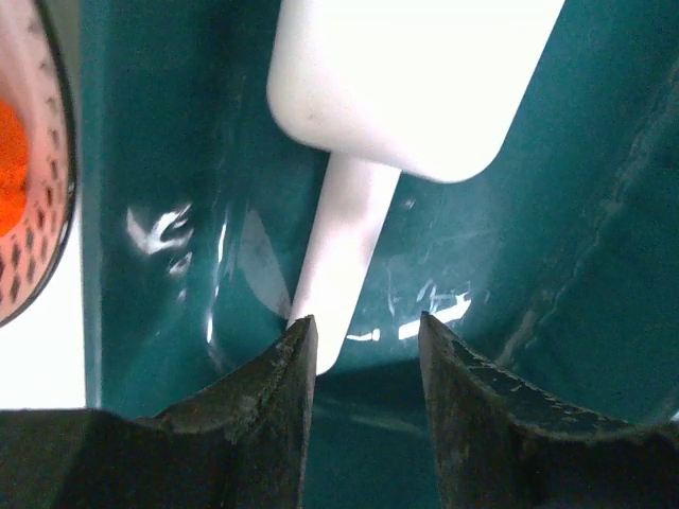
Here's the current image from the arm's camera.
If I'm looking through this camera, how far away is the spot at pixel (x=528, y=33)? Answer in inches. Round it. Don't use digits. three inches
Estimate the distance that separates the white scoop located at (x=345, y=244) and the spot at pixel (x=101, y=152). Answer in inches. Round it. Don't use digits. three inches
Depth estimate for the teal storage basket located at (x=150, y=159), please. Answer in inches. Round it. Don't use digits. four inches
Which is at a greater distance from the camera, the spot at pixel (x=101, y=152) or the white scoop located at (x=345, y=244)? the white scoop located at (x=345, y=244)
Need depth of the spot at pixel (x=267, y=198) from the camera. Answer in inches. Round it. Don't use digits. six inches
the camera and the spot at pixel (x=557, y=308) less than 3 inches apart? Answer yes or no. no
